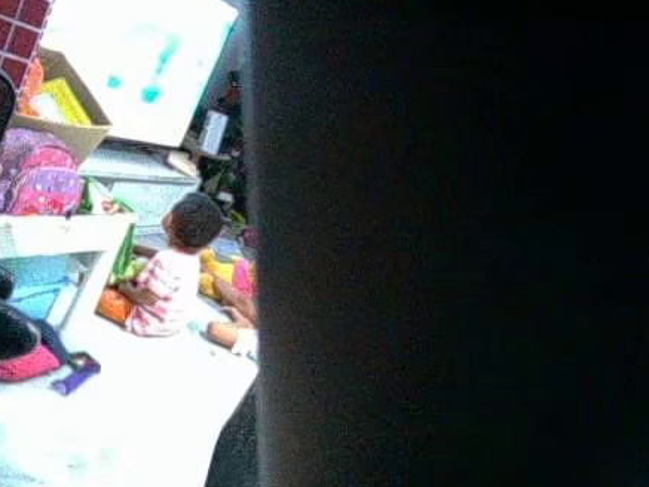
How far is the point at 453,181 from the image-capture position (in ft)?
0.20

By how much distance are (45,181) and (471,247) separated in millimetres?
1276

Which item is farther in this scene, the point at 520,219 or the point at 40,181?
the point at 40,181

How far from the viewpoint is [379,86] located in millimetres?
62

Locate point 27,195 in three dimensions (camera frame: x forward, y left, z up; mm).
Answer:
(1177, 570, 92)

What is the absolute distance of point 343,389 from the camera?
0.07 metres

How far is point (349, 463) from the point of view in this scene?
7.0cm

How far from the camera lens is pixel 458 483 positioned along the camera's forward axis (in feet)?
0.22

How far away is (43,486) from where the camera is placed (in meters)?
1.13

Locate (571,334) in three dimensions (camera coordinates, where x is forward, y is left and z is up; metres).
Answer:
(0.062, -0.026, -0.010)

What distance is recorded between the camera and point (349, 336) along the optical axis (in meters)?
0.07

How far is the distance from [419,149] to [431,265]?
0.01 metres

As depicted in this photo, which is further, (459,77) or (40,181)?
(40,181)

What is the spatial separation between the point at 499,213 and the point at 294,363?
0.095 ft

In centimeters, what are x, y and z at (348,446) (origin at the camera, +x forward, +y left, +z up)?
(7.0, -0.3, -2.4)

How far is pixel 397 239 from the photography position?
6.4 cm

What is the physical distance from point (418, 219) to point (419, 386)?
0.061 feet

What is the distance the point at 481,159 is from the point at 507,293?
14 millimetres

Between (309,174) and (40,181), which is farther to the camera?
(40,181)

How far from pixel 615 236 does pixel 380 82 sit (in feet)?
0.09

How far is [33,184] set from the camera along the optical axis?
3.871 ft
